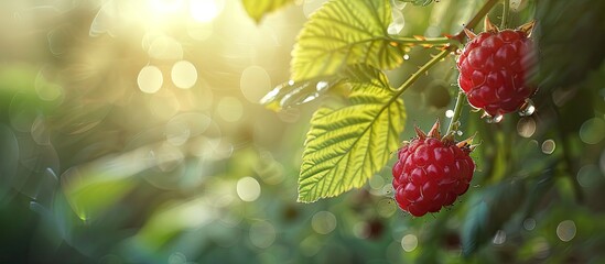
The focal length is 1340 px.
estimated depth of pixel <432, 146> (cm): 36.2
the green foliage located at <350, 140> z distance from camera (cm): 35.7
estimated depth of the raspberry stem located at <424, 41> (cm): 35.5
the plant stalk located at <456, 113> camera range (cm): 35.9
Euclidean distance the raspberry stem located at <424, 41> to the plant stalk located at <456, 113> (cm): 2.2
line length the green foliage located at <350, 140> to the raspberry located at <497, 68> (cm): 4.6
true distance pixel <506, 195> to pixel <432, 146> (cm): 13.2
